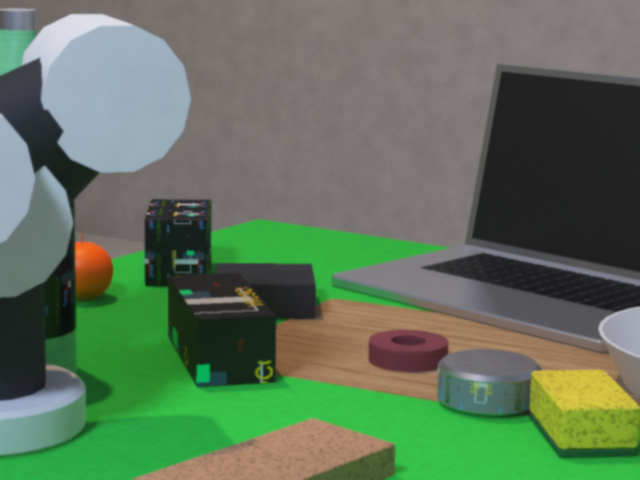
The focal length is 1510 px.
- closest to lens, the can at (486, 382) or the laptop at (539, 214): The can.
- range to the box at (177, 239): 1.61 m.
- camera-to-surface at (593, 441) distance: 1.12 m.
- distance from the can at (486, 382) to the box at (177, 239): 0.51 m.
- the surface at (515, 126) camera range: 1.76 m.
- range to the surface at (301, 297): 1.49 m.
